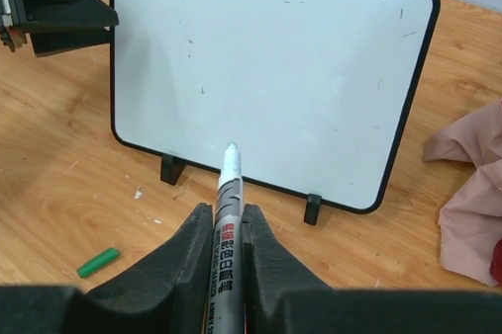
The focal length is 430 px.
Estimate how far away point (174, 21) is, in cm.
39.9
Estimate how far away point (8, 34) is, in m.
0.358
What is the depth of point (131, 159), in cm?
49.2
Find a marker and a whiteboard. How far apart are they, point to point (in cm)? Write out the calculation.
Marker: at (228, 331), depth: about 9.2 cm
Whiteboard: at (269, 54), depth: about 38.0 cm
Offset across the image: about 13.3 cm
Depth offset = 38.0 - 9.2 = 28.8 cm
Total distance = sqrt(offset across the image^2 + depth offset^2) = sqrt(13.3^2 + 28.8^2) = 31.7 cm
